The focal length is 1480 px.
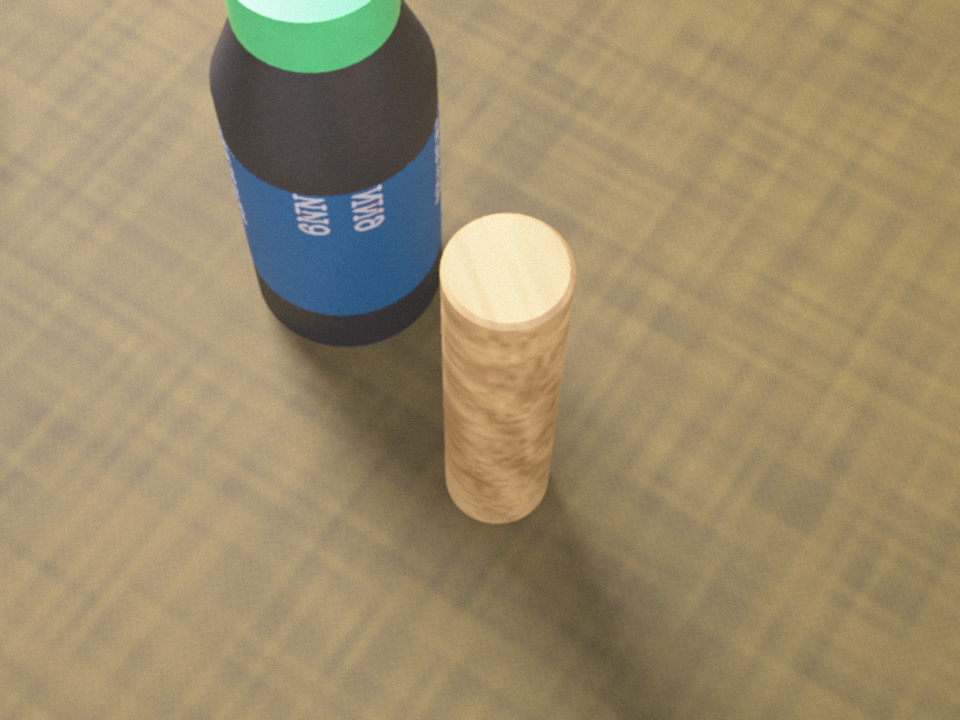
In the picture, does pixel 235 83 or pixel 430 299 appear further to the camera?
pixel 430 299

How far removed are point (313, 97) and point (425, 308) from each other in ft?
0.281

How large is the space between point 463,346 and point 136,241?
0.126m

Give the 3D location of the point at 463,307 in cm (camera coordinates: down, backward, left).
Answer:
(-0.8, -23.3, 0.3)

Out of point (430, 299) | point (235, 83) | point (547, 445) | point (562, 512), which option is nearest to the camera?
point (235, 83)

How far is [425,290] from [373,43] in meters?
0.084

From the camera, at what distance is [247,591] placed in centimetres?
30.3

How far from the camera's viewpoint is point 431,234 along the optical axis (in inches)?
12.21

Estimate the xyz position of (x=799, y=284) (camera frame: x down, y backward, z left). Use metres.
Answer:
(-0.017, -0.337, -0.073)

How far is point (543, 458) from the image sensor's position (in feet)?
0.948

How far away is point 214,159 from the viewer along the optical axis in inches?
13.81

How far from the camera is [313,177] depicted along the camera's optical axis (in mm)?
269

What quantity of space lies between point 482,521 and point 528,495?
15 mm

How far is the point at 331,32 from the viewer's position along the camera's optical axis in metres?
0.243

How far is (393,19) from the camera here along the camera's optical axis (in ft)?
0.832

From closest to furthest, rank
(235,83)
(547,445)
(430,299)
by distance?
(235,83)
(547,445)
(430,299)

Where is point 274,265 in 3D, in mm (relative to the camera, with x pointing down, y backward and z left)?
(-19, -305, 42)

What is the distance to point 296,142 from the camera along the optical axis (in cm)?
26.2

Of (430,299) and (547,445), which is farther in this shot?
(430,299)

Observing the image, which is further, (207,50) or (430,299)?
(207,50)

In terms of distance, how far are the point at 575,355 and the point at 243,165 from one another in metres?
0.091

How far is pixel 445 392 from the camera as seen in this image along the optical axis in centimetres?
27.0

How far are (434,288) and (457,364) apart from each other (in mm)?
83
